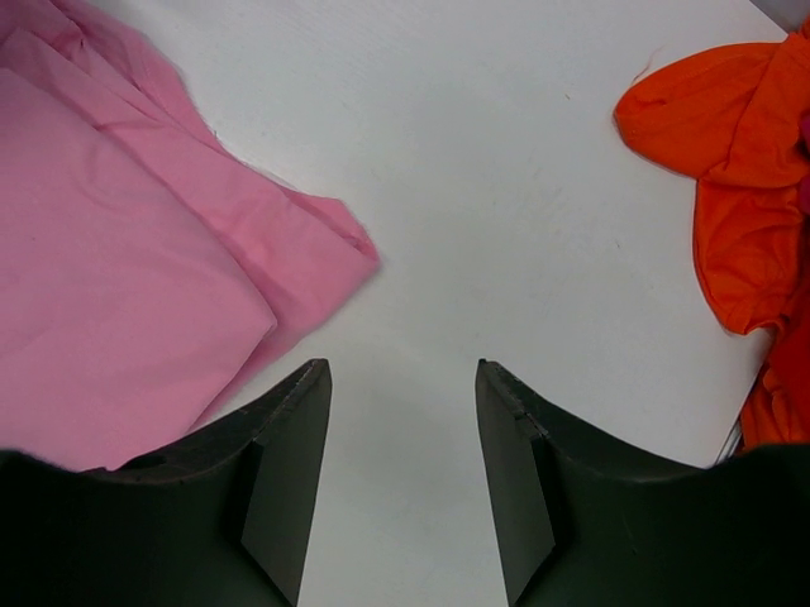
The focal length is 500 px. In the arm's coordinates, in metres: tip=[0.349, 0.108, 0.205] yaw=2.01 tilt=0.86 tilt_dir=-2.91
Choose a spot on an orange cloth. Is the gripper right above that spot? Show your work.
Orange cloth: at (715, 116)
Spot straight below the gripper: (337, 327)
Offset right in the image ~ 0.306 m
Offset up in the image ~ 0.166 m
Image right, in the arm's axes = (cos(yaw), sin(yaw)) = (cos(2.01), sin(2.01)) = (-0.425, 0.905)
Image up, in the arm's axes = (-sin(yaw), cos(yaw)) = (-0.905, -0.425)
Move = offset right * image right + offset up * image up = 0.306 * (-0.425, 0.905) + 0.166 * (-0.905, -0.425) = (-0.280, 0.206) m
Goal = tip + move = (0.349, 0.108) + (-0.280, 0.206) = (0.069, 0.314) m
Length of the move = sqrt((-0.280)**2 + 0.206**2) = 0.348 m
Lined up (within 0.02 m)? 0.348 >= 0.02, so no
